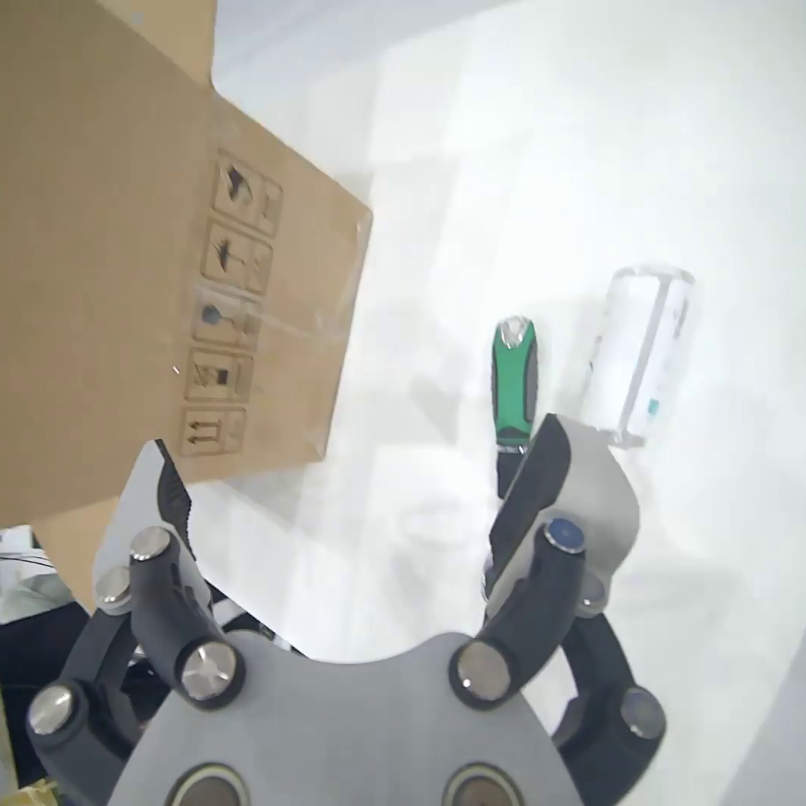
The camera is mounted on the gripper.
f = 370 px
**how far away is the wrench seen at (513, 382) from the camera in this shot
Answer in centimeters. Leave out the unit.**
24.7

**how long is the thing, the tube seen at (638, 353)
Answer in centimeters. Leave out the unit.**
10.1

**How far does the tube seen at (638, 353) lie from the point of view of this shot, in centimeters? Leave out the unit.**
19.9

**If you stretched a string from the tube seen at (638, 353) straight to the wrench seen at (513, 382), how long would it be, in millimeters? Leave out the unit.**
72

